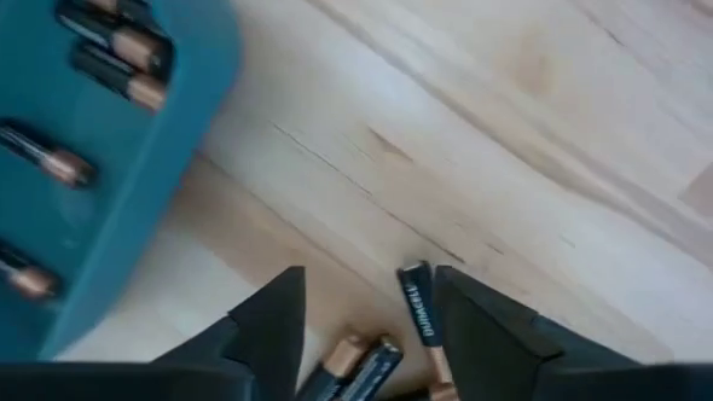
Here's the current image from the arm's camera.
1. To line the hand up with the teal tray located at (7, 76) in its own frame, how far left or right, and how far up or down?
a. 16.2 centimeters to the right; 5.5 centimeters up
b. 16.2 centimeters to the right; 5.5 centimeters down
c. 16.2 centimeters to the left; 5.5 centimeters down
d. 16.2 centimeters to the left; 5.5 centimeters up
d
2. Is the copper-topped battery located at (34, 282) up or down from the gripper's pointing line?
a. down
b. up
a
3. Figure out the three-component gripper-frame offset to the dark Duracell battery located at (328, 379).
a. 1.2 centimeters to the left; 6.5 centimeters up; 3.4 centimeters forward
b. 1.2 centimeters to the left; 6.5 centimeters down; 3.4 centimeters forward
b
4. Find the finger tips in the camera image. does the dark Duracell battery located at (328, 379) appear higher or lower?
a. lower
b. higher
a
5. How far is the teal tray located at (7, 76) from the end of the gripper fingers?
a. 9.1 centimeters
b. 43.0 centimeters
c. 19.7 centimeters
c
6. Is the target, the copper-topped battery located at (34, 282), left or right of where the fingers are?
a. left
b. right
a
